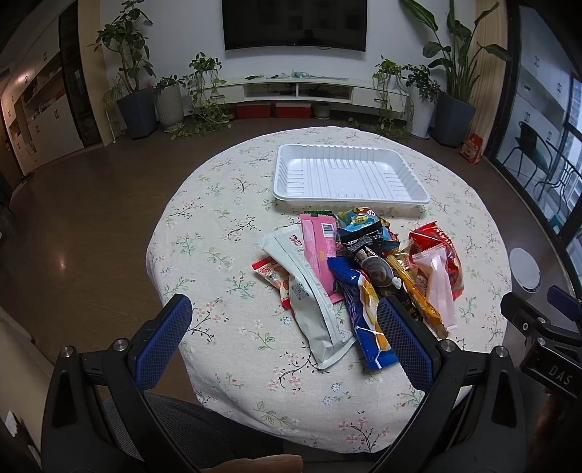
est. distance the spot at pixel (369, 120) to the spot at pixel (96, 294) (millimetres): 2565
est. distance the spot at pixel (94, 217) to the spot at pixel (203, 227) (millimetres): 1469
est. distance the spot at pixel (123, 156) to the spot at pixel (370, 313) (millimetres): 2430
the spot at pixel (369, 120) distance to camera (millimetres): 1940
